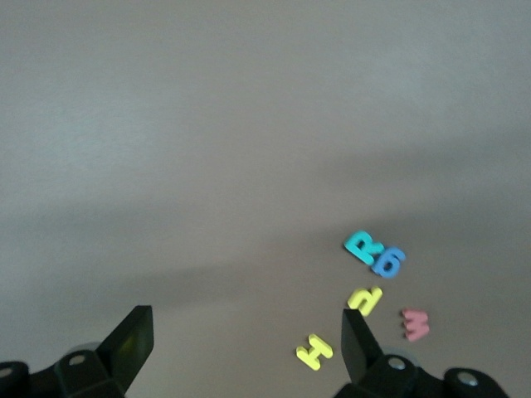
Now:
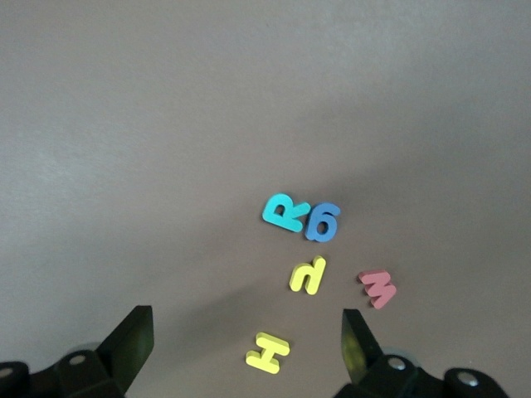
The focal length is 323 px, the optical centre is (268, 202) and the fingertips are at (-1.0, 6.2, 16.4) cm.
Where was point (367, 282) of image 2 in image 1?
[408, 317]
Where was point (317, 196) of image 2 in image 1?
[390, 241]
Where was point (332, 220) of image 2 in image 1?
[396, 263]
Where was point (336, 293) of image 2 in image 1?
[381, 319]
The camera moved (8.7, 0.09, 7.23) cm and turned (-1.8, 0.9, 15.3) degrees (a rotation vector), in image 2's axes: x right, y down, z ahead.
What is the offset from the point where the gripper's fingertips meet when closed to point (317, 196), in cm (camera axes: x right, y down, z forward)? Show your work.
Same point in image 1: (390, 241)
Lens distortion: small
With the camera's turn undone = (390, 241) rotated by (1.8, -0.9, -15.3) degrees = (389, 198)
Parallax in x = 389 − 317 = 72 px
Pixels from centre = 389 − 268 = 121 px
Depth = (focal length × move right − pixels from centre × move ahead) ÷ parallax = (323 × 8.7 − 121 × 7.23) ÷ 72 = (2810.1 − 874.83) ÷ 72 = 1935.27 ÷ 72 = 26.9 cm
Right of the camera = (x − centre x) × depth ÷ focal length = (317 − 268) × 26.9 ÷ 323 = 4.1 cm
Down from the camera = (y − centre y) × depth ÷ focal length = (196 − 202) × 26.9 ÷ 323 = -0.5 cm
From the fingertips = (right, down, depth) − fingertips = (4.1, -0.5, 26.9) − (-1.0, 6.2, 16.4) = (5.1, -6.7, 10.5) cm
Between the fingers? no
